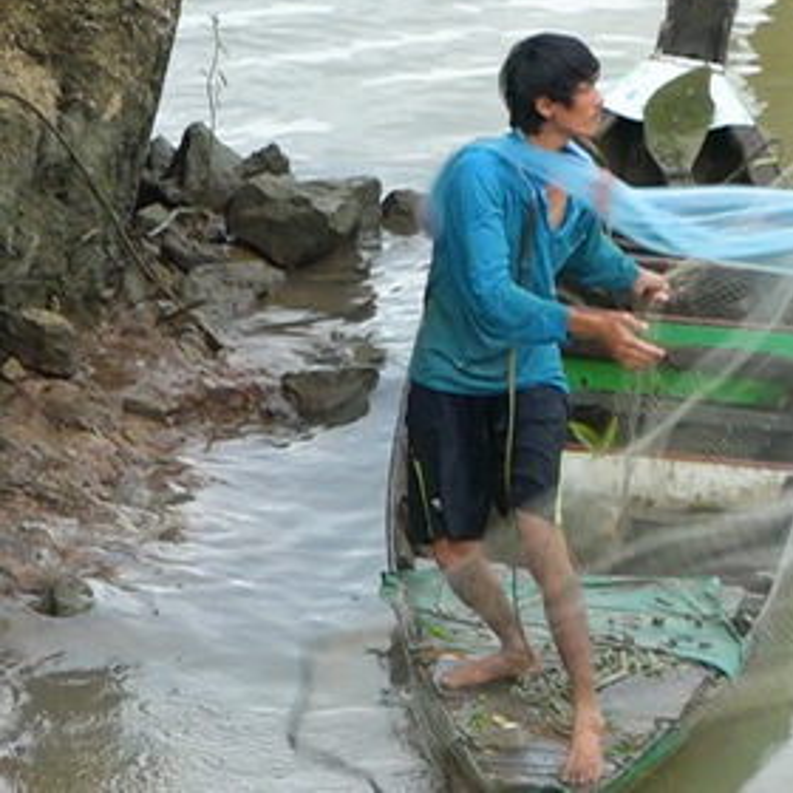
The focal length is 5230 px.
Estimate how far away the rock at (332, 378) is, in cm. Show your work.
Endpoints: (278, 380), (379, 380)
Physical span ≈ 30.0 cm
Apparent span = 379 − 278 = 101 px
Distance = focal length × physical span / apparent span = 5230 × 30.0 / 101 = 1553.5 cm
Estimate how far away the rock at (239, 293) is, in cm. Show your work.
Endpoints: (187, 301), (284, 273)
Physical span ≈ 31.8 cm
Apparent span = √((284 − 187)² + (301 − 273)²) = 101 px
Distance = focal length × physical span / apparent span = 5230 × 31.8 / 101 = 1646.7 cm
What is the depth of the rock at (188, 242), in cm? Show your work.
Endpoints: (143, 238), (225, 238)
Physical span ≈ 26.5 cm
Apparent span = 225 − 143 = 82 px
Distance = focal length × physical span / apparent span = 5230 × 26.5 / 82 = 1690.2 cm
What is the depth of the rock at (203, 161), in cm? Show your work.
Endpoints: (203, 122), (203, 208)
Physical span ≈ 28.3 cm
Apparent span = 208 − 122 = 86 px
Distance = focal length × physical span / apparent span = 5230 × 28.3 / 86 = 1721.0 cm
